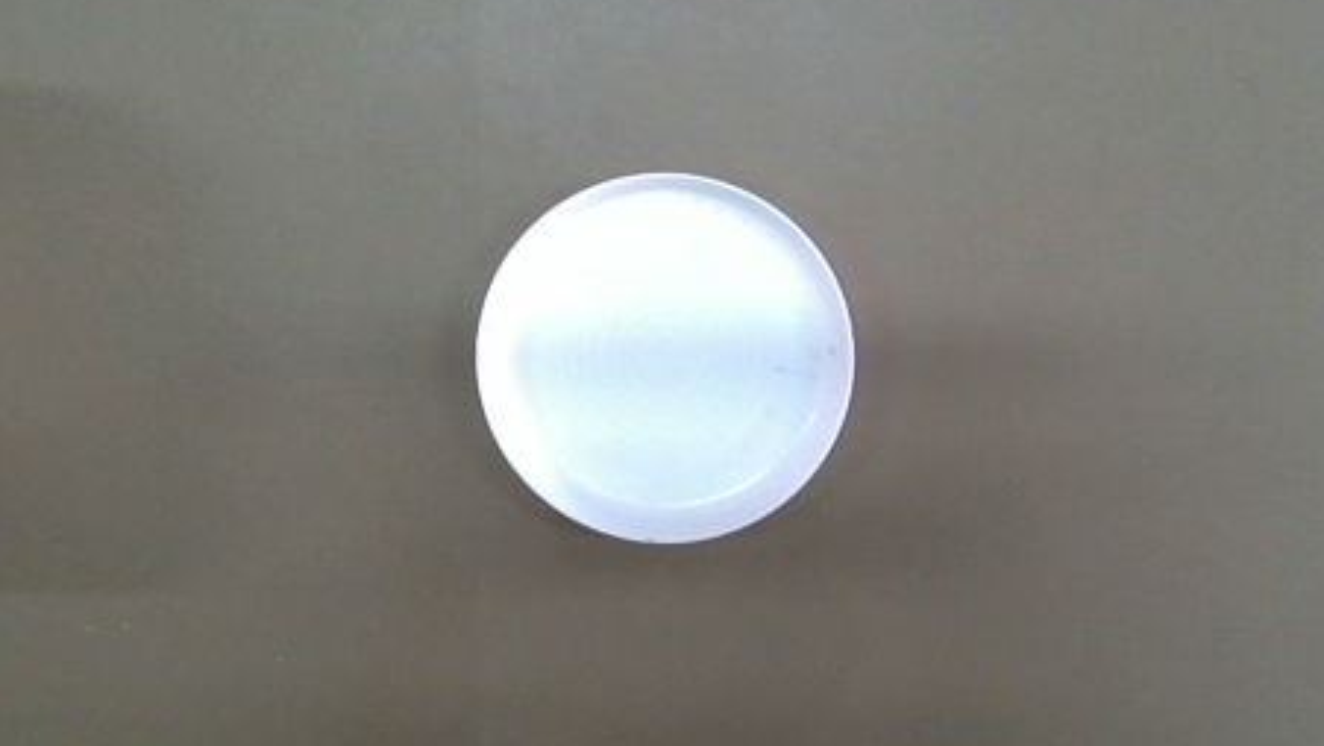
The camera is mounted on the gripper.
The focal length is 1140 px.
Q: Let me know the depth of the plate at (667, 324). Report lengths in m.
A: Roughly 0.568m
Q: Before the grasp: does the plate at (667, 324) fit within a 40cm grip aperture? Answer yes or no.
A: Yes
